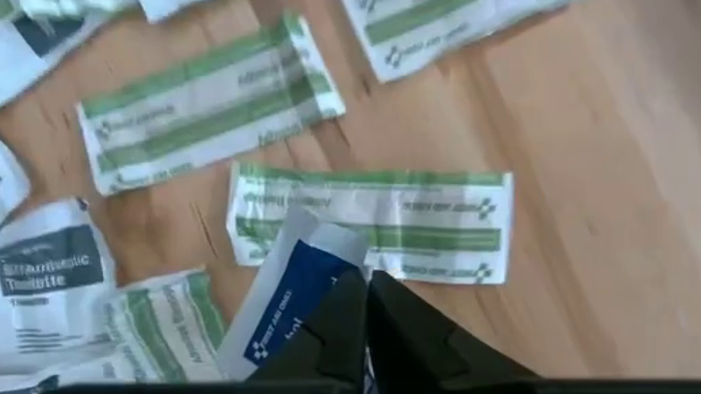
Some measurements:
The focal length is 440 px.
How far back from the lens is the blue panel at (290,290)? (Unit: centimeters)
Roughly 11.5 centimeters.
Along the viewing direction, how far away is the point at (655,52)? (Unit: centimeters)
Roughly 13.8 centimeters.
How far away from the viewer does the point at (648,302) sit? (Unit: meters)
Roughly 0.136 meters.
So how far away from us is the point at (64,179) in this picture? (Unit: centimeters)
Roughly 14.2 centimeters.
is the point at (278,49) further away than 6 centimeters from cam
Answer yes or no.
Yes.
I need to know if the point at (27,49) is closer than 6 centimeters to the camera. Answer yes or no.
No.
